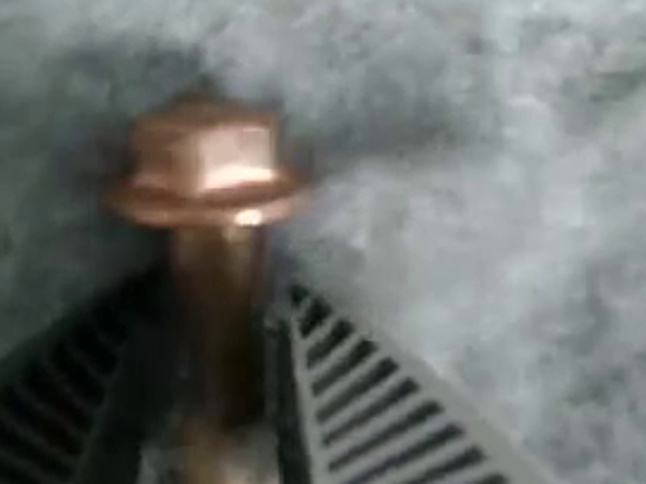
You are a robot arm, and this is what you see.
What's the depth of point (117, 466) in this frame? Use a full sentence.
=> From the look of it, point (117, 466) is 10.9 cm from the camera.
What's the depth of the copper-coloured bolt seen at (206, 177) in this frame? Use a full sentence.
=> From the look of it, the copper-coloured bolt seen at (206, 177) is 10.6 cm from the camera.
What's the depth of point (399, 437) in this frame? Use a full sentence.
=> From the look of it, point (399, 437) is 10.3 cm from the camera.
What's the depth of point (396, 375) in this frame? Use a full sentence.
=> From the look of it, point (396, 375) is 10.9 cm from the camera.
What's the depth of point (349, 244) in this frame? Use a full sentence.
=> From the look of it, point (349, 244) is 12.2 cm from the camera.
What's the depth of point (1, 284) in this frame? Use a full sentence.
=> From the look of it, point (1, 284) is 11.2 cm from the camera.
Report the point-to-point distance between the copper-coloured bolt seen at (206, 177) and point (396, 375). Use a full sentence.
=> The distance from the copper-coloured bolt seen at (206, 177) to point (396, 375) is 2.7 cm.
